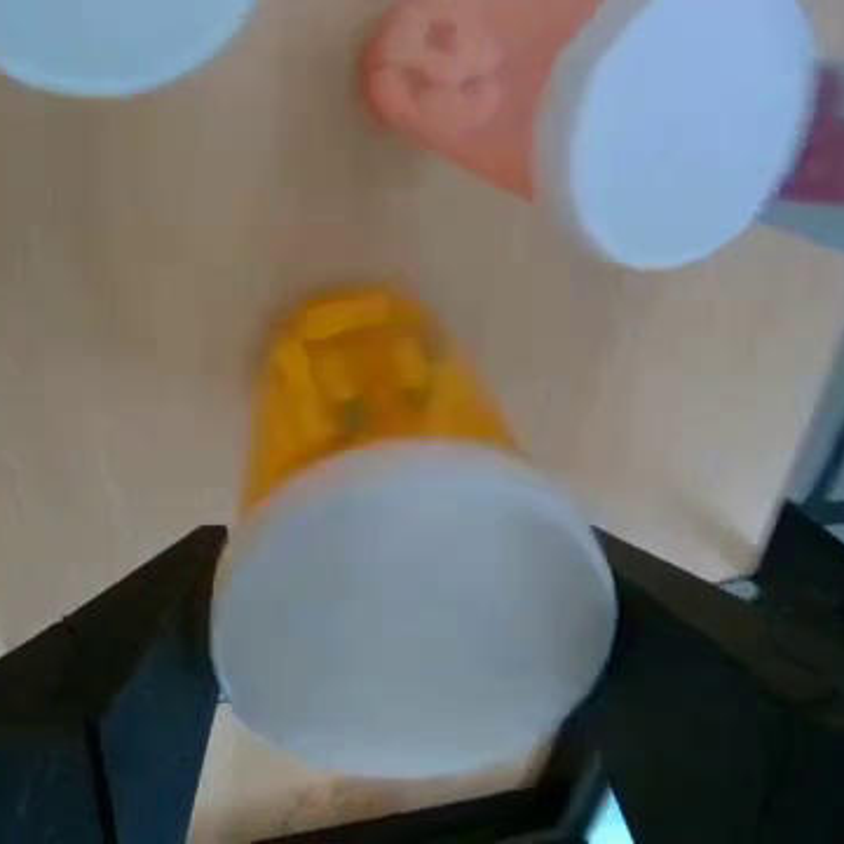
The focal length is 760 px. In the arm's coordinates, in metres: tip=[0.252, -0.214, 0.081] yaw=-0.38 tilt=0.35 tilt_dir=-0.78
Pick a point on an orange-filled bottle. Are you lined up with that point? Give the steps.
Orange-filled bottle: pixel (364, 411)
Going straight down, the gripper lands at: (387, 554)
Gap right in the picture ≈ -0.002 m
Gap up in the picture ≈ 0.021 m
Picture right, in the arm's axes = (cos(yaw), sin(yaw)) = (cos(-0.38), sin(-0.38)) = (0.929, -0.371)
Picture up, in the arm's axes = (-sin(yaw), cos(yaw)) = (0.371, 0.929)
Move = gap right * picture right + gap up * picture up = -0.002 * (0.929, -0.371) + 0.021 * (0.371, 0.929) = (0.006, 0.020) m
New position = tip + move = (0.252, -0.214) + (0.006, 0.020) = (0.258, -0.194) m
Distance to move = sqrt(0.006^2 + 0.020^2) = 0.021 m
Lined up (within 0.02 m)? 0.021 >= 0.02, so no
